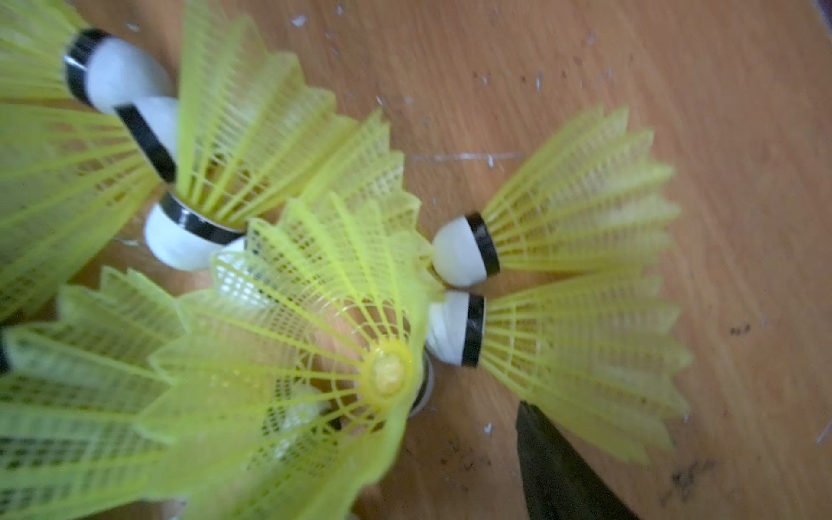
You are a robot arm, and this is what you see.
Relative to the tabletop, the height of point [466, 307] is 2.2cm.
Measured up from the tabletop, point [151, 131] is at 2.5cm.
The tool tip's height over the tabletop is 2.7cm.
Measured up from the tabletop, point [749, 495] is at 0.0cm.
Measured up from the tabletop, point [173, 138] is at 2.4cm.
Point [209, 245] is 1.7cm above the tabletop.
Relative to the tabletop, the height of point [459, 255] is 1.8cm.
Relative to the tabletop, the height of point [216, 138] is 2.4cm.
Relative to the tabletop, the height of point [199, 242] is 1.9cm.
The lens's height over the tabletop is 12.8cm.
